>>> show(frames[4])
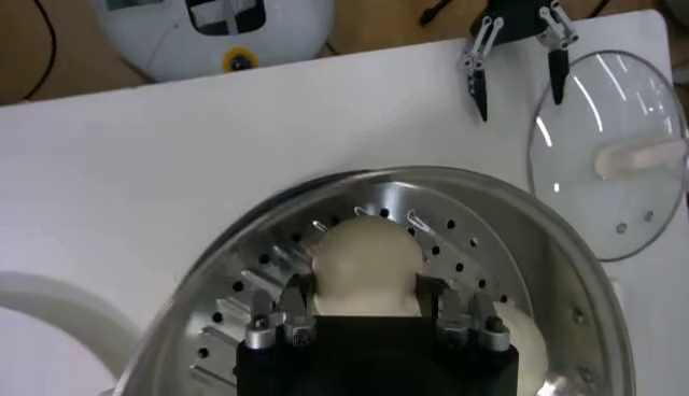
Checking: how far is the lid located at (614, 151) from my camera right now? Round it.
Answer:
~48cm.
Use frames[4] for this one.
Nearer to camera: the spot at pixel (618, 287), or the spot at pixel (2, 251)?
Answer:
The spot at pixel (2, 251).
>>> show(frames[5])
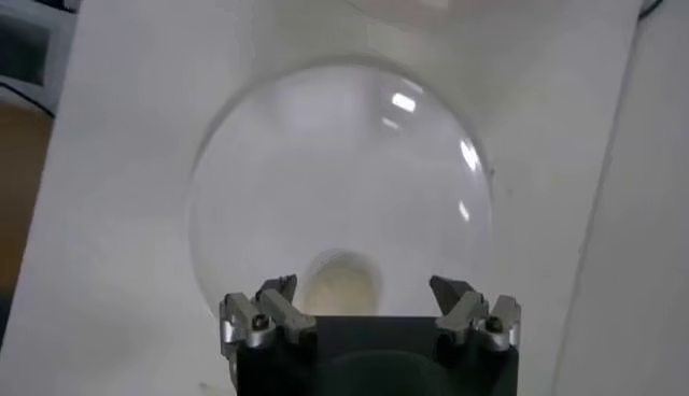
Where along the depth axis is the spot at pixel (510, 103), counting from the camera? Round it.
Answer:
~41cm.
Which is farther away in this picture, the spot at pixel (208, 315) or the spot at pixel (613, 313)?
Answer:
The spot at pixel (613, 313).
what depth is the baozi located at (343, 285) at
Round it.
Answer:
~38cm.
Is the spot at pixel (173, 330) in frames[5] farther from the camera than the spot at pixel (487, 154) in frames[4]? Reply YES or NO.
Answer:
NO.
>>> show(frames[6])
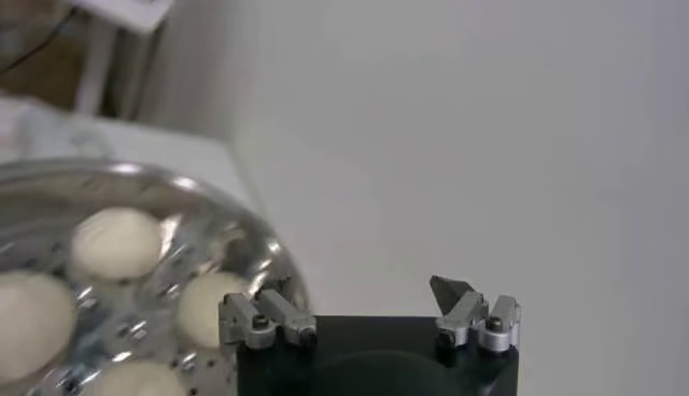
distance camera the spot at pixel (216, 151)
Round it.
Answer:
~67cm.
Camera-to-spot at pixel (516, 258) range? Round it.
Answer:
~36cm.
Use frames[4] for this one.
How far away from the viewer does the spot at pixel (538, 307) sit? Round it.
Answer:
~27cm.
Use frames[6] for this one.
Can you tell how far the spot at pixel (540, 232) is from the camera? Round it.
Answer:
~35cm.
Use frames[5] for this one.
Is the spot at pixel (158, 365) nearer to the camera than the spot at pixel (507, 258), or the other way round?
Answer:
The spot at pixel (158, 365).
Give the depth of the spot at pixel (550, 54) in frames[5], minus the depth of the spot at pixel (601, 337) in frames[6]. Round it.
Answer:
10cm.
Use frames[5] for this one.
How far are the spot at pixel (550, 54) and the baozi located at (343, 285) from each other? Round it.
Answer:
~36cm.
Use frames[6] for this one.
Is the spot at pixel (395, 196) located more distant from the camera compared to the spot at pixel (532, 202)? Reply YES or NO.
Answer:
YES.
